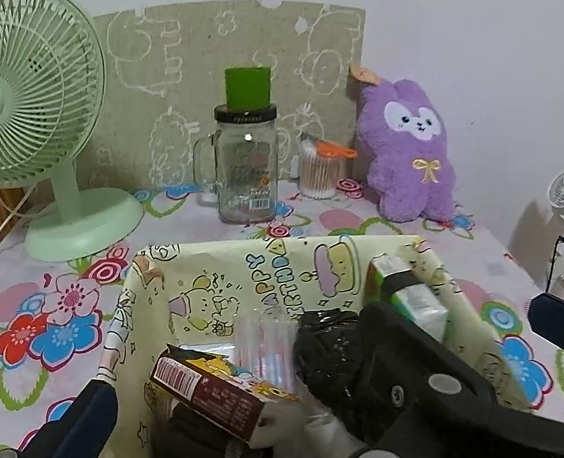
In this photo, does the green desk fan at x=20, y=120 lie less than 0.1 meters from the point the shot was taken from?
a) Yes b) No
b) No
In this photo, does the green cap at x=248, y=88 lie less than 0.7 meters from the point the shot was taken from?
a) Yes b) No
a) Yes
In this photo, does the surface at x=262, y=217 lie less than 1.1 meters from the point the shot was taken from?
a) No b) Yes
b) Yes
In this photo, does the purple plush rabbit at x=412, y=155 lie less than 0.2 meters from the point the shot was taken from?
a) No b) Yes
a) No
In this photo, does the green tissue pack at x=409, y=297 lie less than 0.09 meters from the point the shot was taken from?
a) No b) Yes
a) No
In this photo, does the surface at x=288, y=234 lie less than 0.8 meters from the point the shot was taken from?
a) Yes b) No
a) Yes
